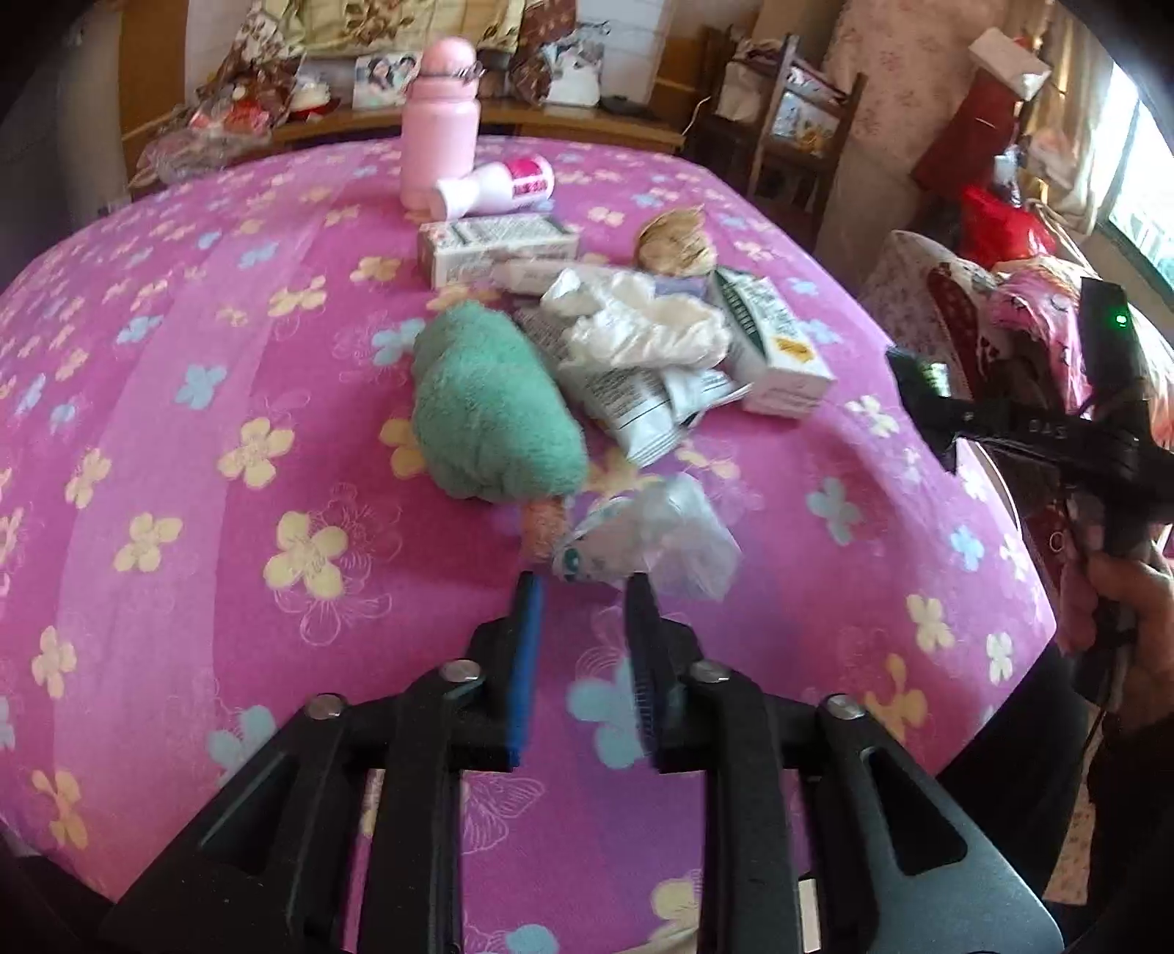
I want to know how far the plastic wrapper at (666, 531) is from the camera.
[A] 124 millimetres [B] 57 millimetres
[A]
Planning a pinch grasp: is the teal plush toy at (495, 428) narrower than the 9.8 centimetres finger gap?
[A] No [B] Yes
[B]
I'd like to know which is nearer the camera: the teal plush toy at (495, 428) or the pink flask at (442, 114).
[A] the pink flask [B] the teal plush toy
[B]
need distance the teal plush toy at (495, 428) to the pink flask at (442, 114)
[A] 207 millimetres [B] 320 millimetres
[B]
